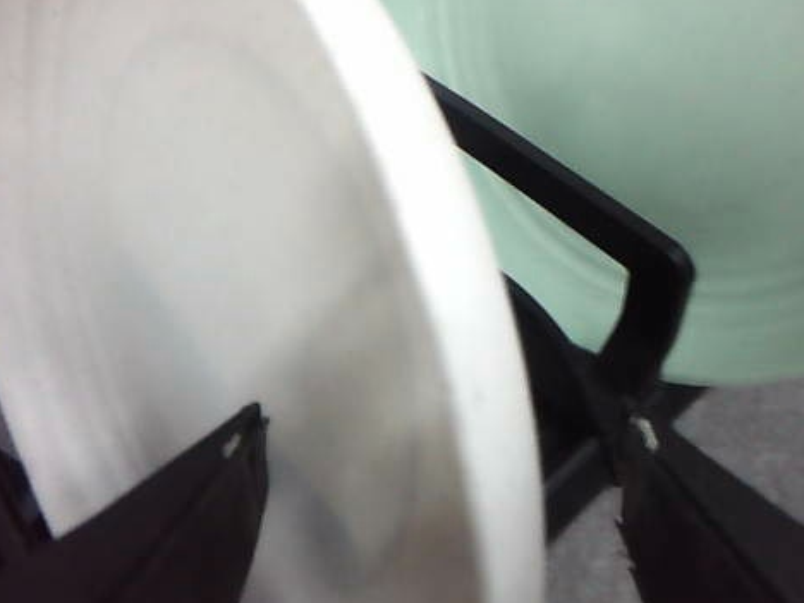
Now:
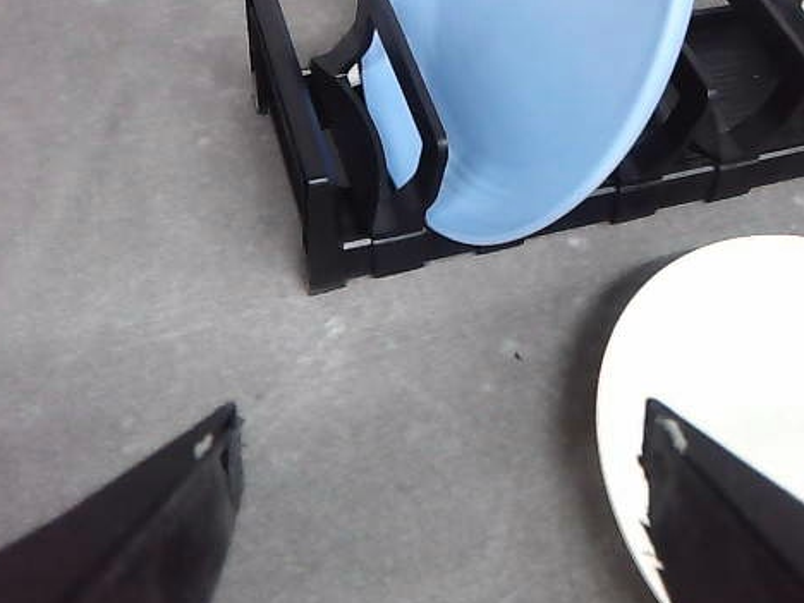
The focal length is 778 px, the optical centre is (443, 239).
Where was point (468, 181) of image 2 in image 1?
out of view
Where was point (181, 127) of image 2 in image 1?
out of view
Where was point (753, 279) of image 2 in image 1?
out of view
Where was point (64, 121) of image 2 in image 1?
out of view
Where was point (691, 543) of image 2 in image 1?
on the gripper
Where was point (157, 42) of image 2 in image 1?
out of view
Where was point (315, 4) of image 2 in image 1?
out of view
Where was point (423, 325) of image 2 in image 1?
out of view
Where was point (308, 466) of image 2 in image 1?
out of view
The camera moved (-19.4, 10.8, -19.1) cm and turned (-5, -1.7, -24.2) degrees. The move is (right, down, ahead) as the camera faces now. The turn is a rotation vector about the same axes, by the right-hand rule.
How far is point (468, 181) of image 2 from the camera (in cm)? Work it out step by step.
Same point in image 1: out of view, so can't triangulate
Estimated depth ≈ 34.7 cm
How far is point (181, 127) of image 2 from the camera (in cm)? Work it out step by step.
Same point in image 1: out of view, so can't triangulate
Estimated depth ≈ 38.7 cm
